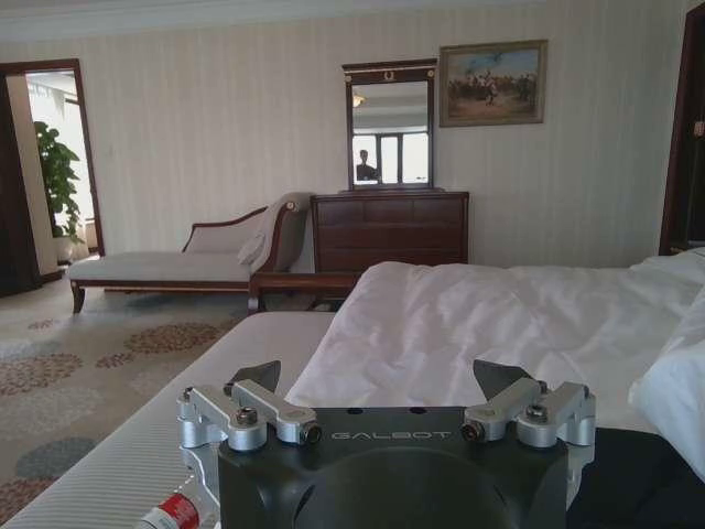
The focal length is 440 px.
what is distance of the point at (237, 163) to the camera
3.77 m
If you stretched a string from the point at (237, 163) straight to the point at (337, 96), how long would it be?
1.03 m
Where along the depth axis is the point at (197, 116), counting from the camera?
3.73 m
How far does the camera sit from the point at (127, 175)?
3.92 m
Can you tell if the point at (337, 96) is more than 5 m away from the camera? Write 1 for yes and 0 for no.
0
